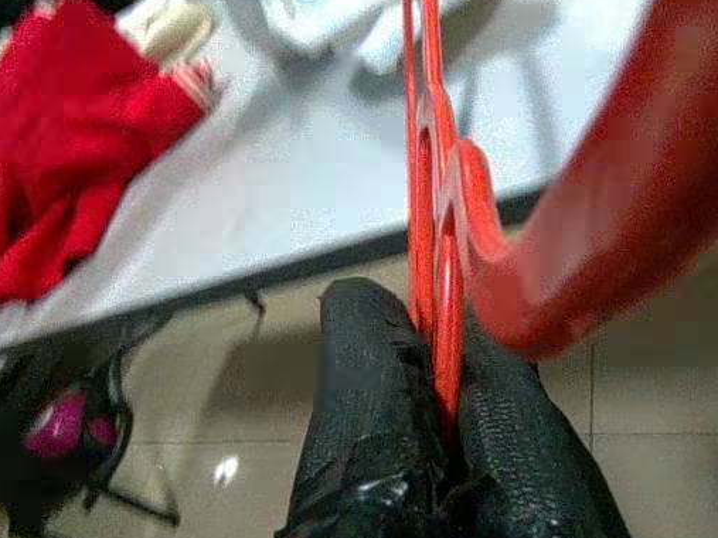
Query: What's the camera's distance to the spot at pixel column 619, row 397? Reply in plain English.
Result: I'd estimate 82.6 cm.
Query: What's the camera's distance to the spot at pixel column 248, row 149? Reply in plain English.
Result: I'd estimate 30.7 cm.
Query: What's the camera's distance to the spot at pixel column 53, row 201? Reply in plain English.
Result: I'd estimate 40.8 cm.
Query: What's the camera's distance to the spot at pixel column 451, row 382? Reply in plain English.
Result: I'd estimate 6.7 cm.
Query: What's the camera's distance to the spot at pixel column 196, row 24? Reply in plain English.
Result: I'd estimate 57.7 cm.
Query: What's the camera's distance to the spot at pixel column 387, row 382? Reply in plain English.
Result: I'd estimate 6.3 cm.
Query: Work out how far the spot at pixel column 482, row 351 is from the camera's viewpoint. Reply in plain English.
Result: Maybe 6.9 cm.
